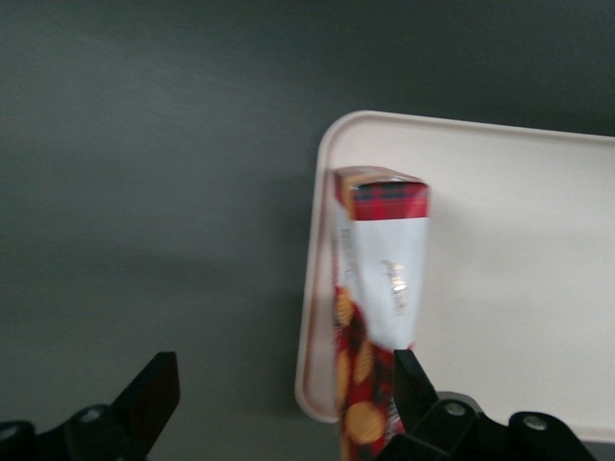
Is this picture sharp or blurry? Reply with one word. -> Blurry
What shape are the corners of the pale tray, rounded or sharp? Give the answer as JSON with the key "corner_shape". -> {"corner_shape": "rounded"}
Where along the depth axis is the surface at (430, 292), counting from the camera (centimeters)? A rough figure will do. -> about 31 centimetres
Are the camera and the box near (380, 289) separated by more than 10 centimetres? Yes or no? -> yes
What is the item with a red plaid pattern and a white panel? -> It is a package of cookies or biscuits.
